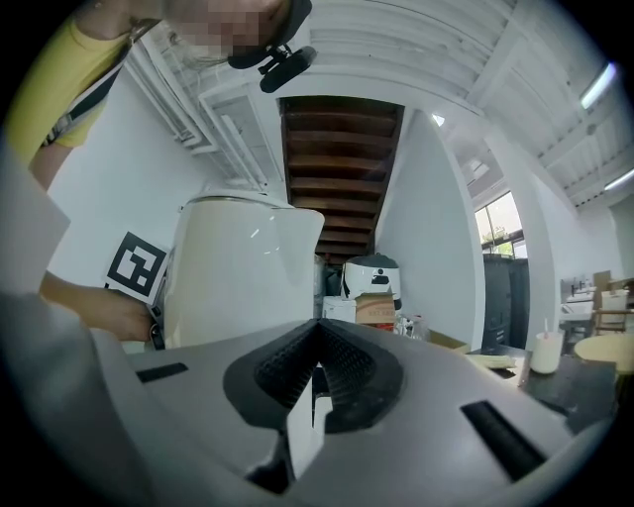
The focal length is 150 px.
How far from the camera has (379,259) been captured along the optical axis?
1.41 m

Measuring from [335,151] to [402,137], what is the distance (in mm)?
800

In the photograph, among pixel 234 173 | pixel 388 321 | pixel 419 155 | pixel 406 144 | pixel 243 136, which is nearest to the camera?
pixel 388 321

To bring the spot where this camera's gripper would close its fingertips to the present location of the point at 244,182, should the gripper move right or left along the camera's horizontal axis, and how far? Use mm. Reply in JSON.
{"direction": "left", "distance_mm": 1312}

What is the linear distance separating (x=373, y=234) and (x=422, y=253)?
1164 mm

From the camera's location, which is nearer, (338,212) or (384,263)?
(384,263)

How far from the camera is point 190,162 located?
1545 mm

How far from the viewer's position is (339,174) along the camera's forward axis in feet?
5.76

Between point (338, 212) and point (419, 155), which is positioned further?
point (338, 212)

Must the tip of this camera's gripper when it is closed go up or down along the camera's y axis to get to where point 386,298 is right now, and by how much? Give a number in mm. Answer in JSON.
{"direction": "down", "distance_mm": 332}

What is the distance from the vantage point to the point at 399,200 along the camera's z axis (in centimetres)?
161.2

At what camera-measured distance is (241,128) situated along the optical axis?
1.49 m

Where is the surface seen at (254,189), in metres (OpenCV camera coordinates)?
(-1.217, -1.171, 2.611)

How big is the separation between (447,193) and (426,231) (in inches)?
14.20

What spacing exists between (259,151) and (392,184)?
78.20 inches

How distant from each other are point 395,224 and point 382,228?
0.43 metres

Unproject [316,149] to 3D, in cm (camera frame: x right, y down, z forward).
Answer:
(-1.7, -118.6, 154.4)

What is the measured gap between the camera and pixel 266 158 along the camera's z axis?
6.833ft

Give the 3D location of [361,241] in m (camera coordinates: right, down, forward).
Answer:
(0.705, -0.162, 2.392)

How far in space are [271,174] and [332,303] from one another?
2.39 metres

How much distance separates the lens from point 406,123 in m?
1.19

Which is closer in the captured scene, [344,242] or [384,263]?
[384,263]

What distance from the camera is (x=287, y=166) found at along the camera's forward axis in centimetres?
166.0

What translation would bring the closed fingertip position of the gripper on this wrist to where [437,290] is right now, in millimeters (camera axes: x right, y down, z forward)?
(881, 238, 802)

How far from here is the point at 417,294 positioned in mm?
1151

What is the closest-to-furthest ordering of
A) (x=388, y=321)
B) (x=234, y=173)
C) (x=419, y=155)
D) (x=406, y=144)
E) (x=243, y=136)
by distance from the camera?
(x=388, y=321)
(x=419, y=155)
(x=406, y=144)
(x=243, y=136)
(x=234, y=173)

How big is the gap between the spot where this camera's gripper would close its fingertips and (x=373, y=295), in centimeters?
116.9
